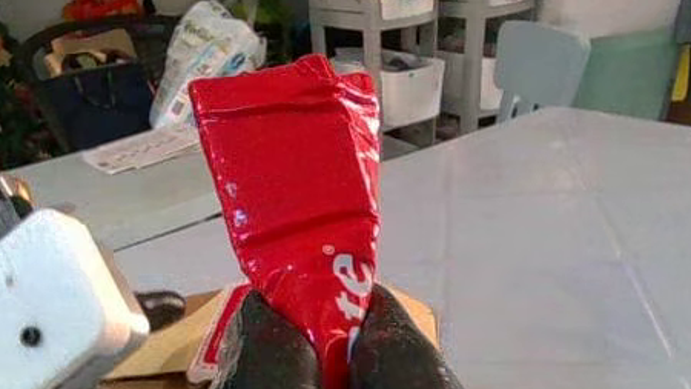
What is the distance between the camera and the crumpled red wrapper? Answer in a sentence. Answer: The camera sees the crumpled red wrapper at a depth of 9.3 centimetres.
Can you estimate how wide the crumpled red wrapper actually is? Answer in a sentence. Answer: Side to side, the width of the crumpled red wrapper is about 2.1 centimetres.
